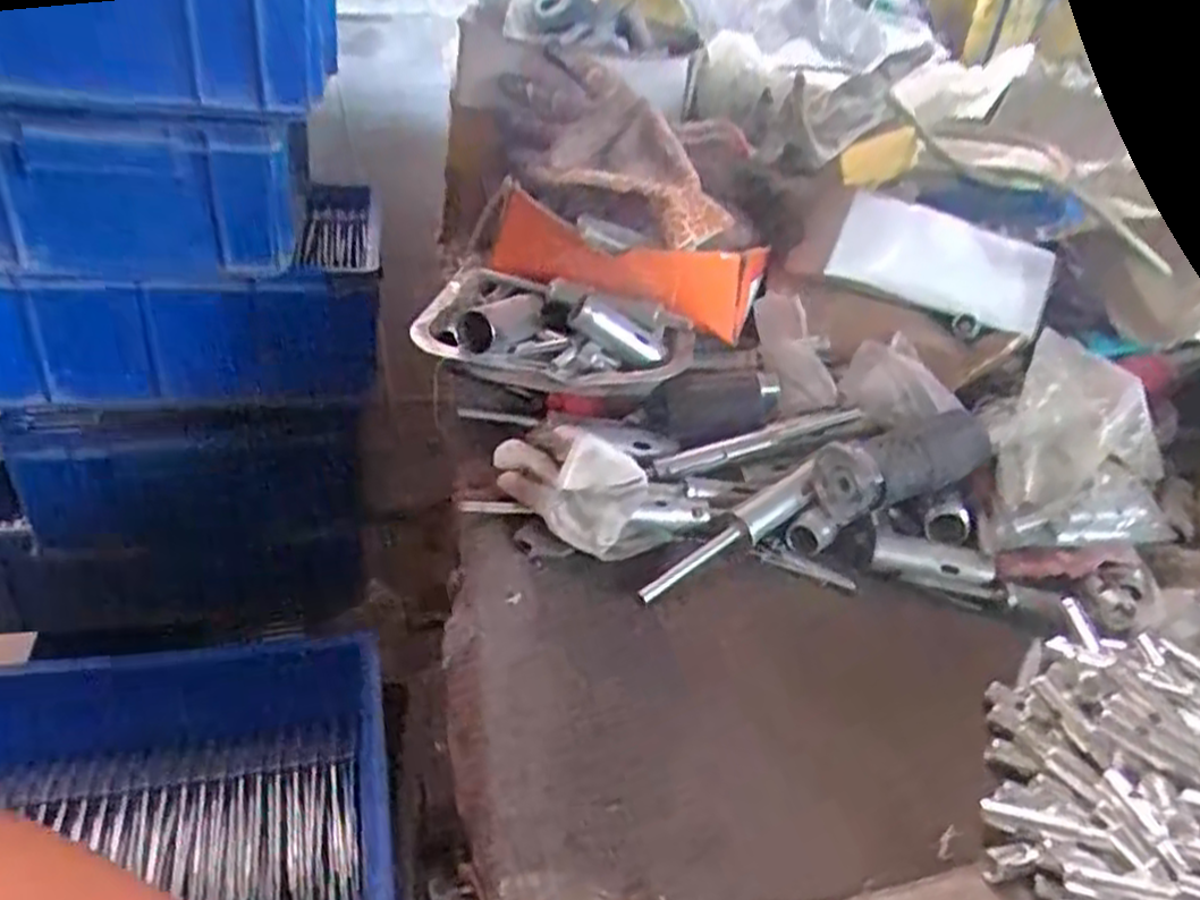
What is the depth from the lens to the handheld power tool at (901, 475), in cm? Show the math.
Opposite edges: (814, 493), (986, 428)
Real size parallel to the image plane ≈ 11.2 cm
Apparent size = √((986 - 814)² + (493 - 428)²) = 184 px
Focal length ≈ 860 px
Depth = focal length · real size / apparent size = 860 · 11.2 / 184 = 52.3 cm
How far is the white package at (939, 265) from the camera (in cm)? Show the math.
Opposite edges: (839, 232), (1047, 298)
Real size parallel to the image plane ≈ 15.7 cm
Apparent size = √((1047 - 839)² + (298 - 232)²) = 218 px
Depth = focal length · real size / apparent size = 860 · 15.7 / 218 = 61.9 cm
